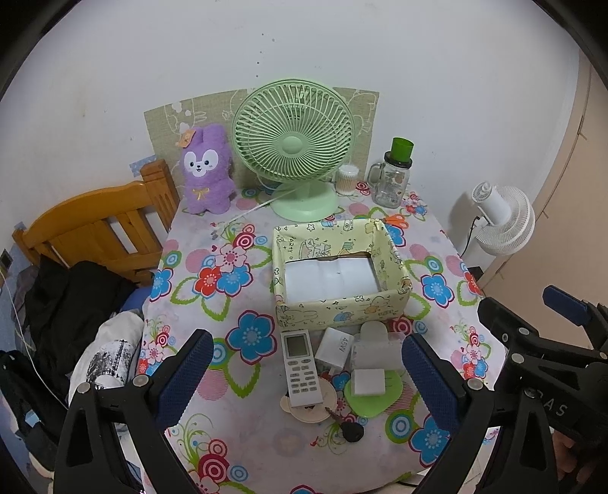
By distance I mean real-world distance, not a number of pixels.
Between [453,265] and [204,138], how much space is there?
25.90 inches

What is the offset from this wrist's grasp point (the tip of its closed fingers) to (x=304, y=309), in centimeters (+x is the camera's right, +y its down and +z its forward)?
(-0.3, 2.3, 17.2)

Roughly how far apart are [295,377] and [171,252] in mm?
386

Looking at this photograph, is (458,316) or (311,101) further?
(458,316)

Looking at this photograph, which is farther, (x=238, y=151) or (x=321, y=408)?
(x=238, y=151)

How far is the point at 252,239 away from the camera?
19.71 inches

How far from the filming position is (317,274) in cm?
43.6

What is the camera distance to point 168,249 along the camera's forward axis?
47.6cm

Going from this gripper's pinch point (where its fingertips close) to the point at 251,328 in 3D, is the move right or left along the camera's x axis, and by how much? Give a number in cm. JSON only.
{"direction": "left", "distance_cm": 9.1}

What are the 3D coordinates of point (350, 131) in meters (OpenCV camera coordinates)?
(0.075, -0.229, 0.347)

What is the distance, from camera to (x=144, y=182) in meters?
0.483

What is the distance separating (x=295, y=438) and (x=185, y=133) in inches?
26.10

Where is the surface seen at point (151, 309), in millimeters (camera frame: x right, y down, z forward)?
(-305, 88, 380)

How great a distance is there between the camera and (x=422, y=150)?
0.602 metres

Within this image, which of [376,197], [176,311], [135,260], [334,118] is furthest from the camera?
[135,260]

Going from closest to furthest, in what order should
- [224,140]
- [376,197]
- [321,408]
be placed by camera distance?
1. [321,408]
2. [224,140]
3. [376,197]

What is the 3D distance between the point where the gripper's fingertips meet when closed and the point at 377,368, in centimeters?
23.6

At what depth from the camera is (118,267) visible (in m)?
0.708

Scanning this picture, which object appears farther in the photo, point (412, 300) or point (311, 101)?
point (412, 300)

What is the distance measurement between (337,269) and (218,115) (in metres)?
0.458

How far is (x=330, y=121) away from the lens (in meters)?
0.316

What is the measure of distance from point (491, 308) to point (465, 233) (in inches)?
43.00

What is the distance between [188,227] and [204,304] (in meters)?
0.235

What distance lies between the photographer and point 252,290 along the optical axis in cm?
41.9

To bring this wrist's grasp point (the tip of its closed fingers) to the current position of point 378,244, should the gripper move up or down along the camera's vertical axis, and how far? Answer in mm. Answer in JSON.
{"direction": "up", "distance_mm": 72}

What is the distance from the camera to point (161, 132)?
438 millimetres

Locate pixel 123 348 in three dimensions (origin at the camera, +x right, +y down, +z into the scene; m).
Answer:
(-0.475, 0.216, 0.438)
